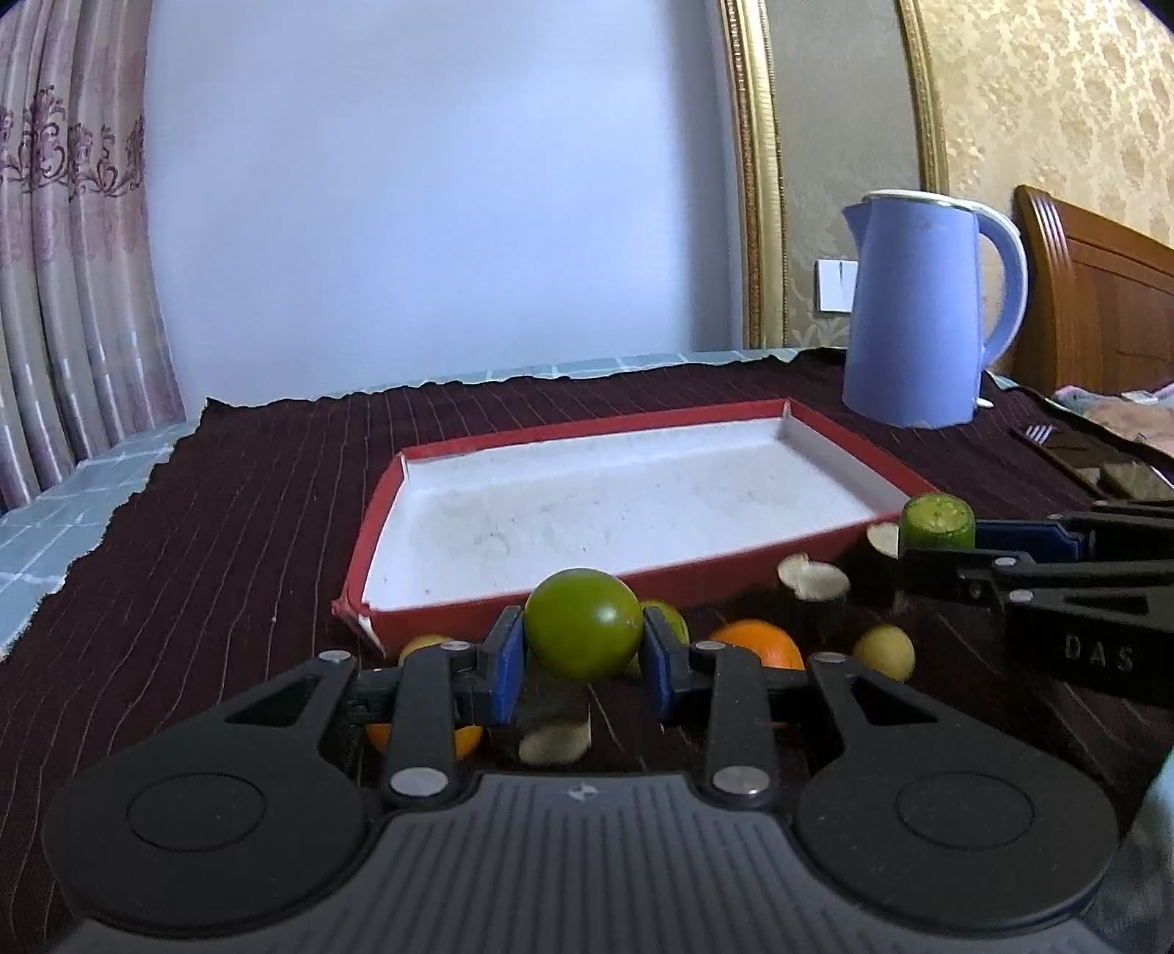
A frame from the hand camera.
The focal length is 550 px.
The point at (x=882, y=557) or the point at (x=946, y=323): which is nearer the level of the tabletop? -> The point at (x=882, y=557)
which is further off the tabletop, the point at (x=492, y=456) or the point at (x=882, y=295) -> The point at (x=882, y=295)
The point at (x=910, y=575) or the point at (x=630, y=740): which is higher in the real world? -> The point at (x=910, y=575)
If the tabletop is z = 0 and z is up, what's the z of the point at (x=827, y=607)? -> 22 mm
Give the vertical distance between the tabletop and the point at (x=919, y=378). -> 48 mm
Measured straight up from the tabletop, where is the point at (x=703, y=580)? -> 19 mm
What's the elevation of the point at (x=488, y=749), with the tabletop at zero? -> 0 mm
